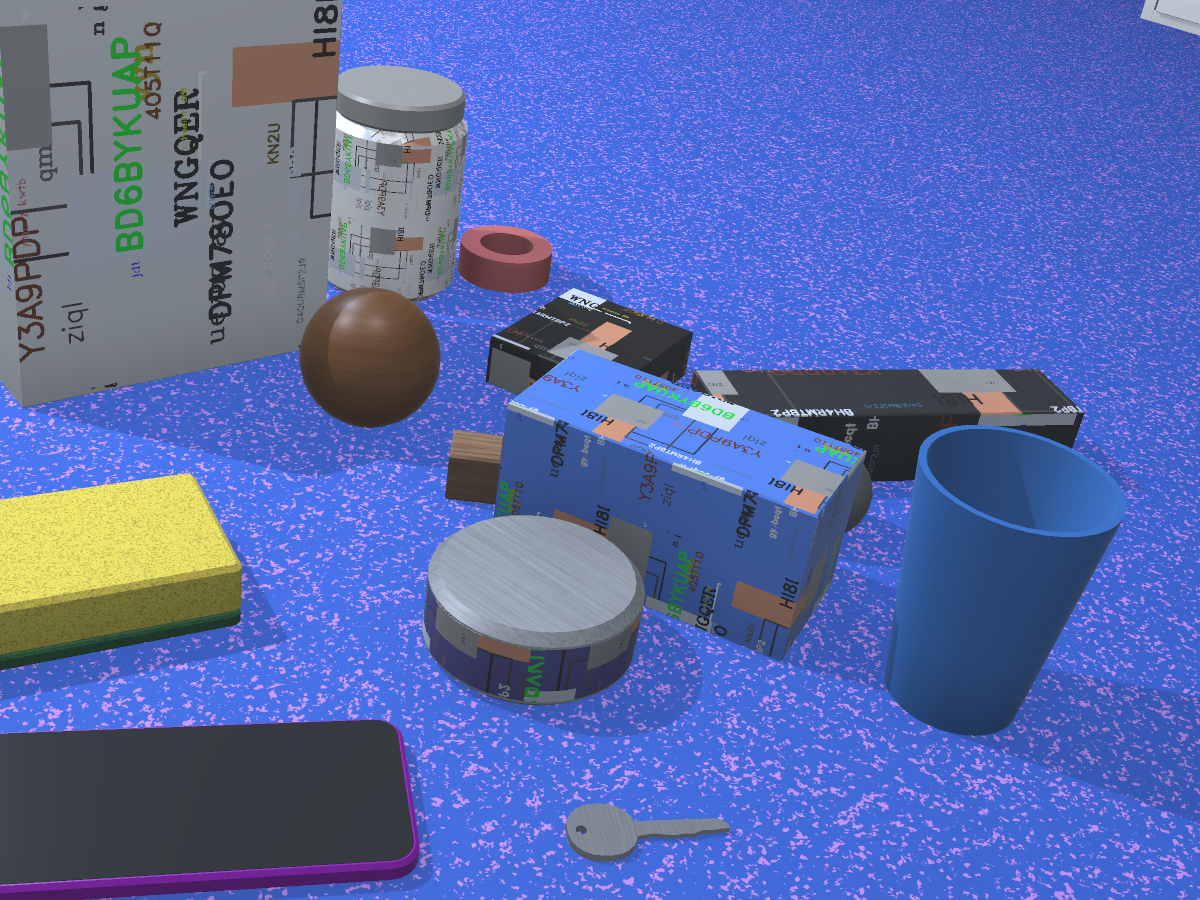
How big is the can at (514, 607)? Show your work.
Physical size ~ 8.1 cm
Edge pixels: (426, 592), (638, 628)
Size in pixels = sqrt((638 - 426)**2 + (628 - 592)**2) = 215 px
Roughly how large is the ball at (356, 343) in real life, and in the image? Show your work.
Physical size ~ 6.5 cm
Edge pixels: (320, 307), (419, 407)
Size in pixels = sqrt((419 - 320)**2 + (407 - 307)**2) = 141 px
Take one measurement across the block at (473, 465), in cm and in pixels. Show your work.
Physical size ~ 3.1 cm
Edge pixels: (469, 500), (478, 433)
Size in pixels = sqrt((478 - 469)**2 + (500 - 433)**2) = 68 px
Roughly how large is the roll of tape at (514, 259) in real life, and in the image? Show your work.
Physical size ~ 5.4 cm
Edge pixels: (459, 253), (550, 264)
Size in pixels = sqrt((550 - 459)**2 + (264 - 253)**2) = 92 px
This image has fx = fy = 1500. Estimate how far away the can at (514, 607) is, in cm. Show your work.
Distance from the camera = focal length * physical size / size in pixels = 1500 * 8.1 / 215 = 56.5 cm
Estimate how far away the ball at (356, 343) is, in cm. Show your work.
Distance from the camera = focal length * physical size / size in pixels = 1500 * 6.5 / 141 = 69.1 cm
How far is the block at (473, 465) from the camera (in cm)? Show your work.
Distance from the camera = focal length * physical size / size in pixels = 1500 * 3.1 / 68 = 68.4 cm
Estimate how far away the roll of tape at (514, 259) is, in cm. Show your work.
Distance from the camera = focal length * physical size / size in pixels = 1500 * 5.4 / 92 = 88.0 cm
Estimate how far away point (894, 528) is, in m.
0.713
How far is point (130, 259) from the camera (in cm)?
69.2
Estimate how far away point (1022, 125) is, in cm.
132.9
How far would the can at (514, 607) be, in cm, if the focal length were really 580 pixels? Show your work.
Distance from the camera = focal length * physical size / size in pixels = 580 * 8.1 / 215 = 21.9 cm
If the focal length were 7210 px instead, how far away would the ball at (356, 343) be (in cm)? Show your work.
Distance from the camera = focal length * physical size / size in pixels = 7210 * 6.5 / 141 = 332.4 cm
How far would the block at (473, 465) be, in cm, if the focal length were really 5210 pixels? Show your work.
Distance from the camera = focal length * physical size / size in pixels = 5210 * 3.1 / 68 = 237.5 cm
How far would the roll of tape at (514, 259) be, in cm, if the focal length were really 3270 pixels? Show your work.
Distance from the camera = focal length * physical size / size in pixels = 3270 * 5.4 / 92 = 191.9 cm
